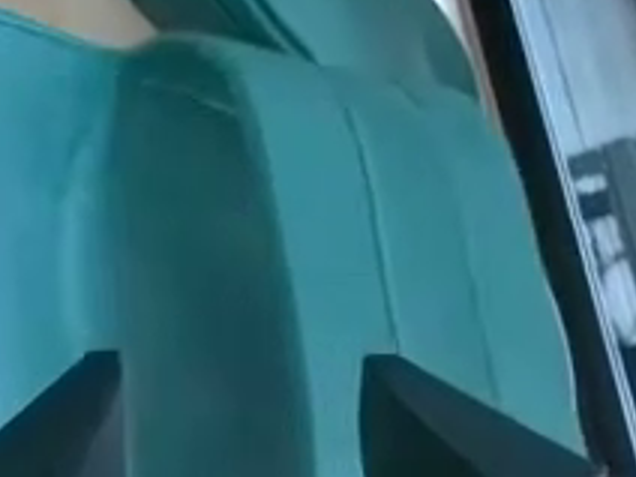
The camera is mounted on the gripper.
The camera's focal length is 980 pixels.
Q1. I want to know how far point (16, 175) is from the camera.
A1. Roughly 144 millimetres.

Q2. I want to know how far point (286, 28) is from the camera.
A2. Roughly 233 millimetres.

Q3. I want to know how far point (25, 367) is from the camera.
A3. Roughly 134 millimetres.

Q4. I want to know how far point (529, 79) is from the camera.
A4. Roughly 490 millimetres.

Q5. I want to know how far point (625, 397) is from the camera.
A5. Roughly 457 millimetres.

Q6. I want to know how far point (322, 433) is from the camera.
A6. Roughly 139 millimetres.

